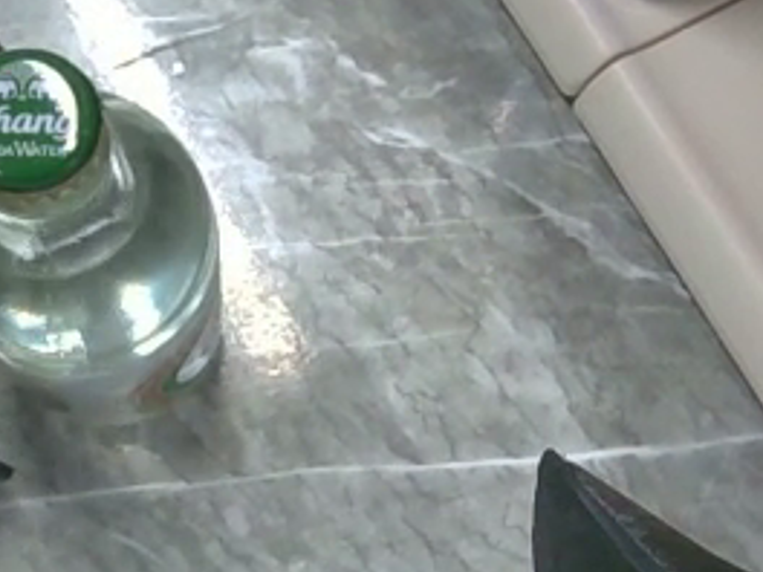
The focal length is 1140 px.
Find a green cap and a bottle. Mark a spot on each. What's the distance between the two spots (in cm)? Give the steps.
Green cap: at (24, 114), depth ~ 19.7 cm
Bottle: at (76, 238), depth ~ 22.2 cm
Difference across the image ~ 2.0 cm
Depth difference = 22.2 - 19.7 = 2.5 cm
Straight-line distance = sqrt(difference across the image**2 + depth difference**2) = sqrt(2.0**2 + 2.5**2) = 3.2 cm
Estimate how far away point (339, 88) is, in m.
0.383
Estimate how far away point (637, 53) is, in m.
0.363
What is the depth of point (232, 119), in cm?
37.9
